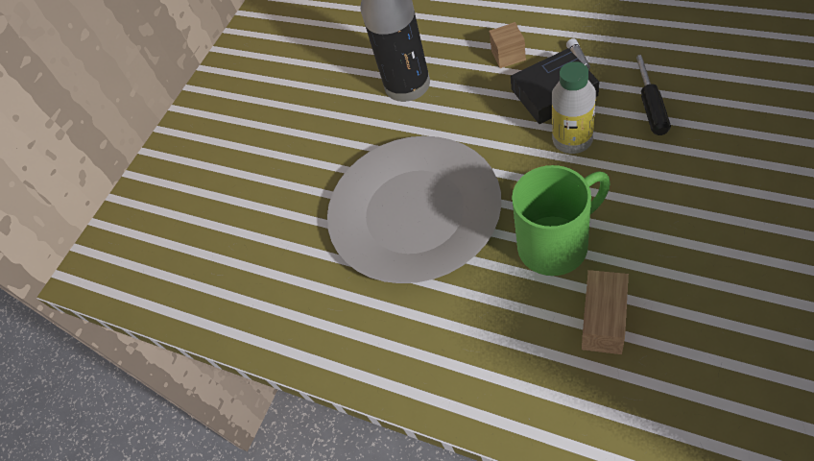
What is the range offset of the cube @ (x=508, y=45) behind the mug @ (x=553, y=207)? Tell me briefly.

Around 12.6 cm deeper.

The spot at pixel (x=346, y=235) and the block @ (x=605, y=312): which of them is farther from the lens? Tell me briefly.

the spot at pixel (x=346, y=235)

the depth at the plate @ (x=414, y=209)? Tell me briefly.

About 80.1 cm from the camera.

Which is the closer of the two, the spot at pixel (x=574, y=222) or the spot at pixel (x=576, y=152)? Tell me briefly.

The spot at pixel (x=574, y=222) is nearer the lens.

